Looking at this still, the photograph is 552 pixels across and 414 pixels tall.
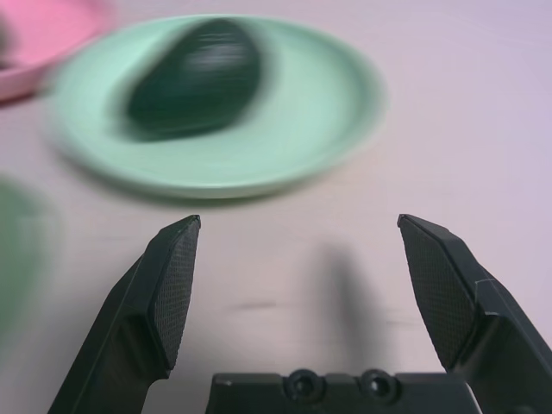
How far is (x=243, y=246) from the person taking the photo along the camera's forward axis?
168 millimetres

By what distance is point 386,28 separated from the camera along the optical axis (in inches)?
13.65

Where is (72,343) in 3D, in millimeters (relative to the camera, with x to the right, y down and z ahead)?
(-79, 54, 133)

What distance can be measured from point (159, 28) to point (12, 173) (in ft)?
0.479

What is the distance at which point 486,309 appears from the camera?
0.076 m

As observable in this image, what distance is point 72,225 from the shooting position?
0.170 m

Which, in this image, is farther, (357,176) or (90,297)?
(357,176)

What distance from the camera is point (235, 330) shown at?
140 millimetres

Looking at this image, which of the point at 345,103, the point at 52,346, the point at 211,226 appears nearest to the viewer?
the point at 52,346

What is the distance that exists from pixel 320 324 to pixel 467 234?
0.326ft

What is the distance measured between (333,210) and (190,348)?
10.1 cm

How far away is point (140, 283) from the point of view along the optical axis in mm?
86

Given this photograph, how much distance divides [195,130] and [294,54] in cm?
11.2

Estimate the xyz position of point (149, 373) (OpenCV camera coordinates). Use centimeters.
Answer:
(-3.1, 4.2, 8.6)

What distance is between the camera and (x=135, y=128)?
212 millimetres

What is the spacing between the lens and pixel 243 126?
0.225 meters

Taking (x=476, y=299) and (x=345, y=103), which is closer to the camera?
(x=476, y=299)

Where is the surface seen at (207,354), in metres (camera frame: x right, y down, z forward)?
(-0.025, 0.058, 0.133)

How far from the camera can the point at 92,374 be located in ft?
0.211

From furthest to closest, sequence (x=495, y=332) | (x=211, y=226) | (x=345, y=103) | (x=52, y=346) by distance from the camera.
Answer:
(x=345, y=103) > (x=211, y=226) > (x=52, y=346) > (x=495, y=332)

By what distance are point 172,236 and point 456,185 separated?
17.9 centimetres

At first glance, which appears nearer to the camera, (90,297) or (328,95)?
(90,297)

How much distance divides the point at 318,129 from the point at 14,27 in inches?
11.46
